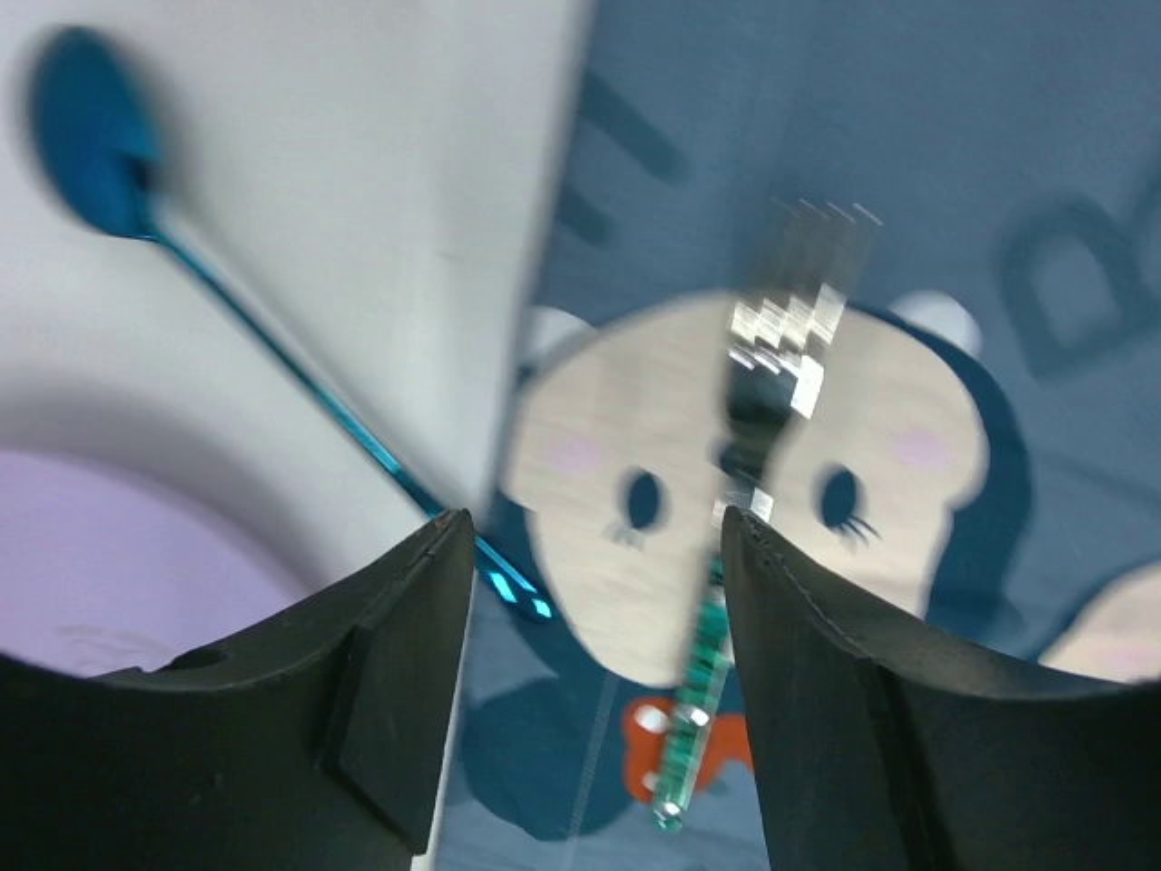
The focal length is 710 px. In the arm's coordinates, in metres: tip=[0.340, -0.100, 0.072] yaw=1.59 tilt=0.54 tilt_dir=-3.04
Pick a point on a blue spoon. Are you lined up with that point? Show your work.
Blue spoon: at (95, 135)
Spot straight below the gripper: (606, 440)
Error right in the image: about -0.130 m
Error up in the image: about 0.083 m
Image right, in the arm's axes = (cos(yaw), sin(yaw)) = (cos(1.59), sin(1.59)) = (-0.019, 1.000)
Image up, in the arm's axes = (-sin(yaw), cos(yaw)) = (-1.000, -0.019)
Move = error right * image right + error up * image up = -0.130 * (-0.019, 1.000) + 0.083 * (-1.000, -0.019) = (-0.081, -0.132) m
Target = tip + move = (0.340, -0.100) + (-0.081, -0.132) = (0.259, -0.232) m
Distance to move = sqrt((-0.081)^2 + (-0.132)^2) = 0.155 m
Lined up (within 0.02 m)? 0.155 >= 0.02, so no
